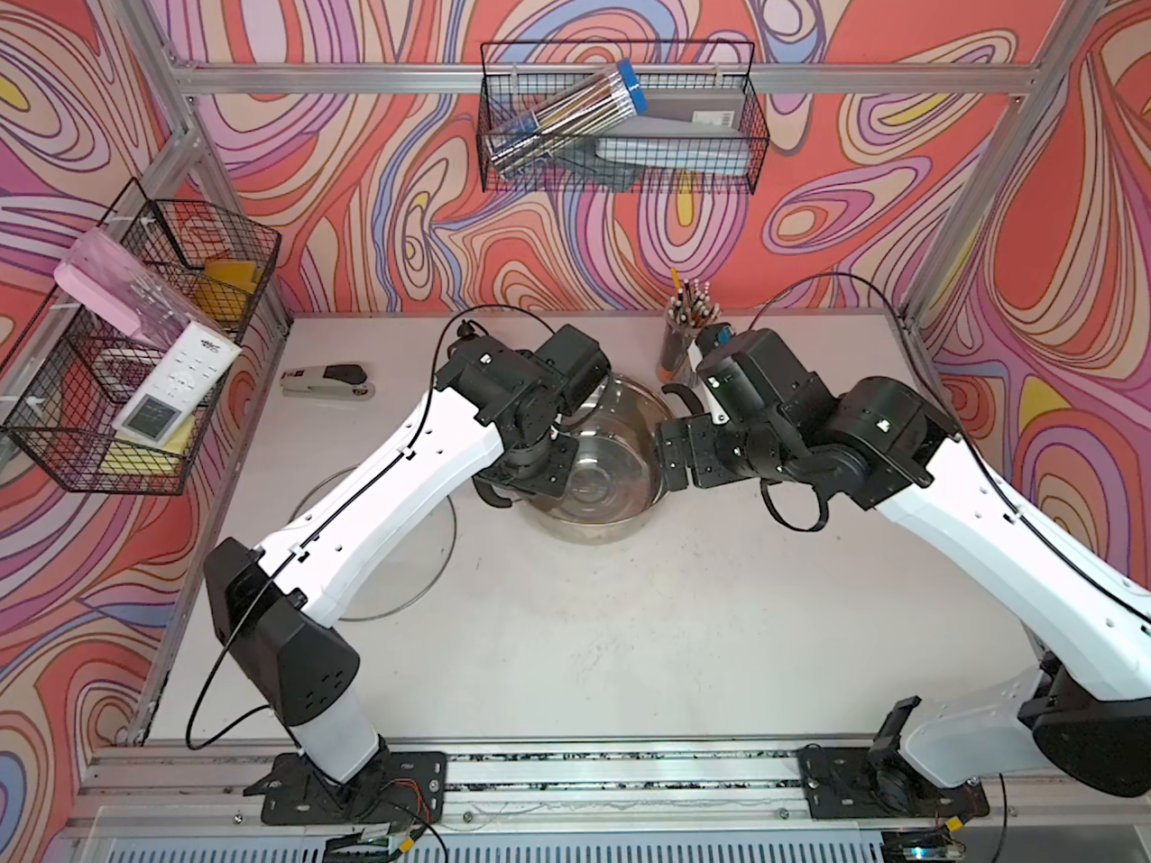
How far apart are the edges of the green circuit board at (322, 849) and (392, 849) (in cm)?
8.1
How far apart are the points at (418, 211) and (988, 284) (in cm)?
92.5
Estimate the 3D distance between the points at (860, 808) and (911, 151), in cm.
90.2
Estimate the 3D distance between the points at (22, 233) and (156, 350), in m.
0.17
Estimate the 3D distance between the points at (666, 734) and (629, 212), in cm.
77.0
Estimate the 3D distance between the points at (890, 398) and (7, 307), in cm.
81.2
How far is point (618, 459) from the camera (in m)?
1.03
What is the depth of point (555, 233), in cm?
113.6
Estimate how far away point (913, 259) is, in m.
1.19
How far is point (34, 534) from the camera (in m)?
0.70
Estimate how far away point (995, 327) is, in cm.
103.6
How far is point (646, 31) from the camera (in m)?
0.89
